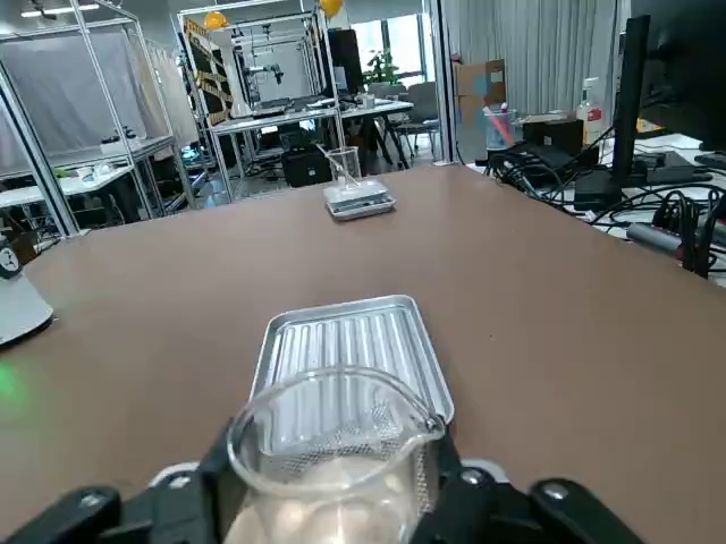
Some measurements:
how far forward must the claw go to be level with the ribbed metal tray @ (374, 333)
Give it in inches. 15.0 in more.
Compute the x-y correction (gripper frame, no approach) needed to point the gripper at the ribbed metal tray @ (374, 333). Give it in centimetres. Move the gripper 2.0 cm right and 6.3 cm down.
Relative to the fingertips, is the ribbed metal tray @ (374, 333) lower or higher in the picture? In the picture, the ribbed metal tray @ (374, 333) appears higher than the fingertips.
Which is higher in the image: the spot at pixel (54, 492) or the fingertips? The fingertips are higher in the image.
